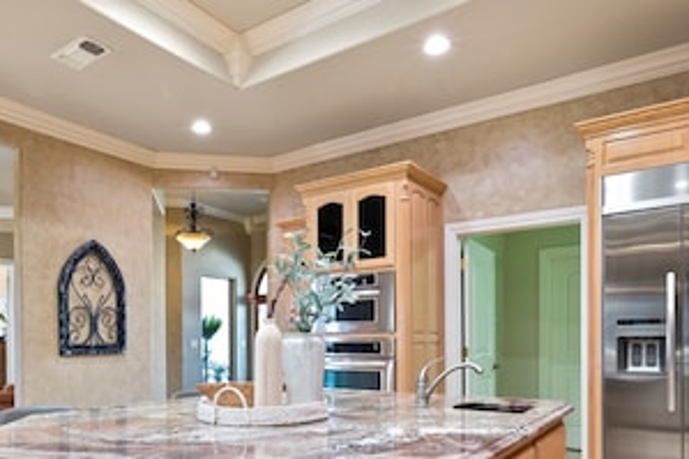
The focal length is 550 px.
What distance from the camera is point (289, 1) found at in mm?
3427

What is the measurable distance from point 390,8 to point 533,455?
2.49 metres

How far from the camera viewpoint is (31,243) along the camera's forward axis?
407 centimetres

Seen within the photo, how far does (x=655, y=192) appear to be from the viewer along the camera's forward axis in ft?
10.4

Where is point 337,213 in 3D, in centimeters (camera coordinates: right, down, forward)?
(-8, -7, 430)

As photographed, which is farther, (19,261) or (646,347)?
(19,261)

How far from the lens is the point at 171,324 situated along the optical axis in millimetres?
7029

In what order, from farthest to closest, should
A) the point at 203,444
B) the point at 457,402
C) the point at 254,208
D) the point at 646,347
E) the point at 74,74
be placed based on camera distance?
the point at 254,208, the point at 74,74, the point at 646,347, the point at 457,402, the point at 203,444

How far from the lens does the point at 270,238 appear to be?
210 inches

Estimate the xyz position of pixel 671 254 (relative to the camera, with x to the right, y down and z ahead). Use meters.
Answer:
(1.72, 0.18, 3.07)

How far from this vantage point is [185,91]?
154 inches

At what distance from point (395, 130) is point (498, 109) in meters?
0.84

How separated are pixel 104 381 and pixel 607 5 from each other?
4.36 meters

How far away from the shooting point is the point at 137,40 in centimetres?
325

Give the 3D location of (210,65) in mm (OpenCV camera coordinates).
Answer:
(-870, -984, 3662)

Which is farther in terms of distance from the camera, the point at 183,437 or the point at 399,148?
the point at 399,148

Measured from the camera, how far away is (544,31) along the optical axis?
338cm

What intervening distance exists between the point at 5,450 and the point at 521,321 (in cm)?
530

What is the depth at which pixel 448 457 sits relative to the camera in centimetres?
112

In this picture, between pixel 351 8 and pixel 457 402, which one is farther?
pixel 351 8

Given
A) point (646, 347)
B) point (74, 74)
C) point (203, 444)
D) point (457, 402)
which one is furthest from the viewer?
point (74, 74)

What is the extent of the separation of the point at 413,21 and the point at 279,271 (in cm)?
190

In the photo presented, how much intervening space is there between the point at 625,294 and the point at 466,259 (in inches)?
54.3
